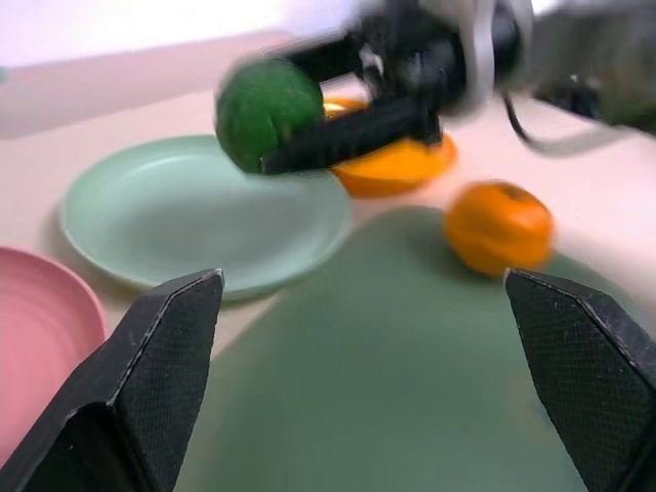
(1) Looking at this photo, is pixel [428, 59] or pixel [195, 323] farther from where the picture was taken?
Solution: pixel [428, 59]
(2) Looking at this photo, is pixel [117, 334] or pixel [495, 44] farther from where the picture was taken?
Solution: pixel [495, 44]
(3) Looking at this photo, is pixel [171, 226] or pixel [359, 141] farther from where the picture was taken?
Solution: pixel [171, 226]
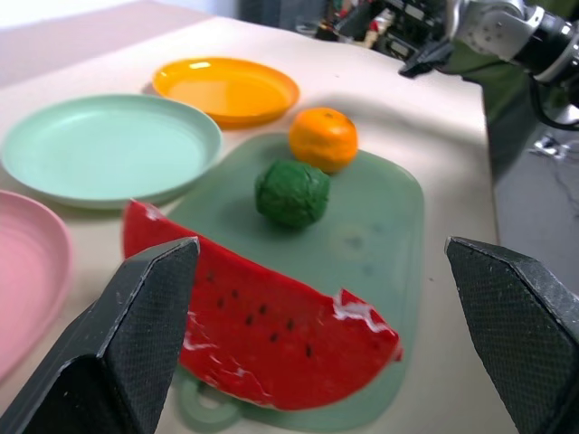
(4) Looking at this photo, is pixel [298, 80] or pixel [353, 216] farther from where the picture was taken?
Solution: pixel [298, 80]
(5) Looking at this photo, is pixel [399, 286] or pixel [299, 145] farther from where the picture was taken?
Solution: pixel [299, 145]
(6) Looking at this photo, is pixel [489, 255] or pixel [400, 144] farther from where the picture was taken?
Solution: pixel [400, 144]
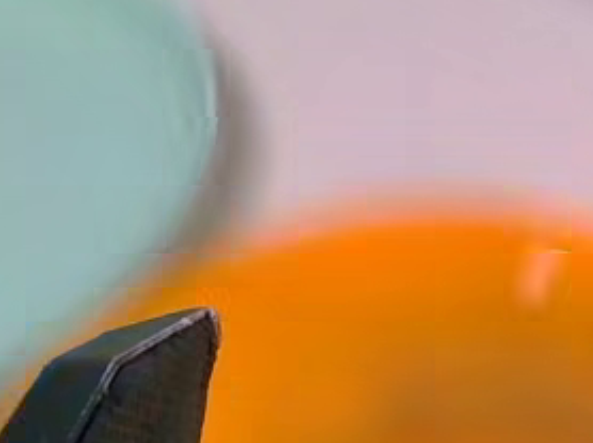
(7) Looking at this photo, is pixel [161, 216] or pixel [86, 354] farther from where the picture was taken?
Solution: pixel [161, 216]
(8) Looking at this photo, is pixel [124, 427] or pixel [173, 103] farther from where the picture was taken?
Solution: pixel [173, 103]
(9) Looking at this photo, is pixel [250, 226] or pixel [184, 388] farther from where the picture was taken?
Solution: pixel [250, 226]
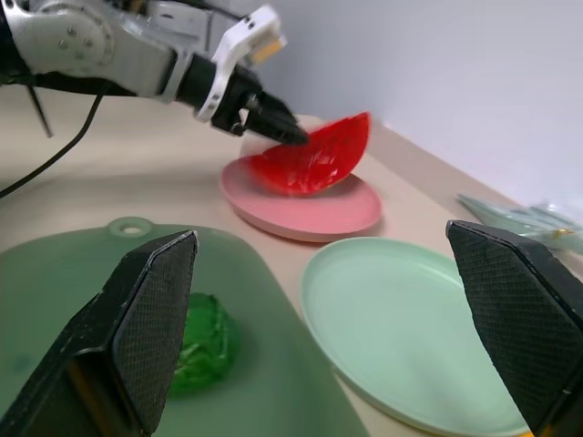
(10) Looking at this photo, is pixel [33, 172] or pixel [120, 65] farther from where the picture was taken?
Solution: pixel [33, 172]
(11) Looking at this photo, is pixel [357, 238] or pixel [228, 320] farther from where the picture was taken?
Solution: pixel [357, 238]
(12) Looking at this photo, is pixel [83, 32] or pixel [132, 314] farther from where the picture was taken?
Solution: pixel [83, 32]
